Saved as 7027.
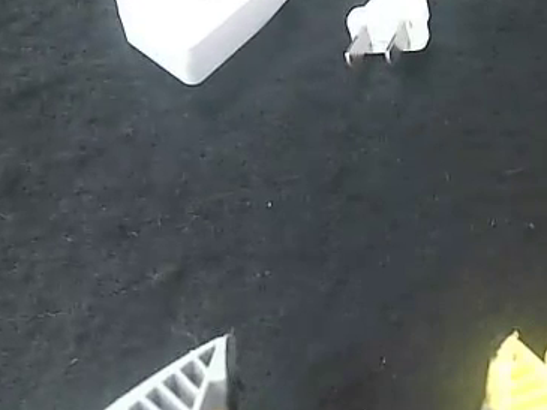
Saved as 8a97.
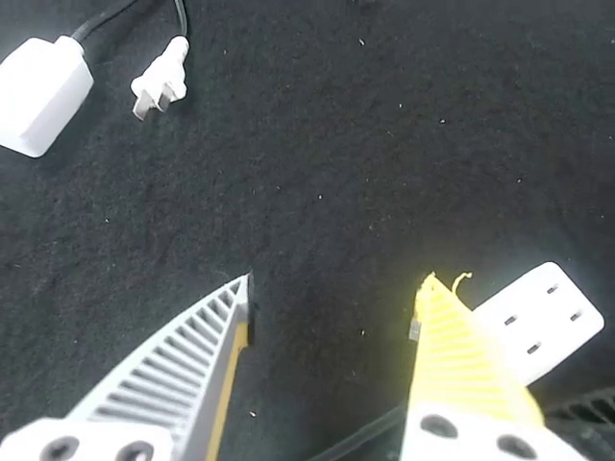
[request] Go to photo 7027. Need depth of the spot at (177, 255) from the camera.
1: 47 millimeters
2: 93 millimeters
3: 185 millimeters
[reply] 3
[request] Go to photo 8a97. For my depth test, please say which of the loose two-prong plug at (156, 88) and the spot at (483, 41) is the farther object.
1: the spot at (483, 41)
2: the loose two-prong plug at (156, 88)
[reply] 1
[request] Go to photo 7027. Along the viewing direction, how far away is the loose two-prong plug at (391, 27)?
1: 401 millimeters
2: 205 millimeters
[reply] 2
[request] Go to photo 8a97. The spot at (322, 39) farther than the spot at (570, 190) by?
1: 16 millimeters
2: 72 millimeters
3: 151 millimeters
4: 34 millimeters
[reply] 4
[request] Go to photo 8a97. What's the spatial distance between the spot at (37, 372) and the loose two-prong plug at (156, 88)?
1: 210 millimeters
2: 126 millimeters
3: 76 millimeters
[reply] 2
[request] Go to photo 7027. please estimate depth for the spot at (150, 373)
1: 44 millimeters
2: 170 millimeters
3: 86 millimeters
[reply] 2
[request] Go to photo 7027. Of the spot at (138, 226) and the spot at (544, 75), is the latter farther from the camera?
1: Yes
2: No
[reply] 1
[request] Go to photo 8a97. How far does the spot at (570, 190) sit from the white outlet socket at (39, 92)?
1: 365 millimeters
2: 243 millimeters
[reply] 2
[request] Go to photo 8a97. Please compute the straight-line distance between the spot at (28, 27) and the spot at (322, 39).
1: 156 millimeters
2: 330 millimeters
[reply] 1
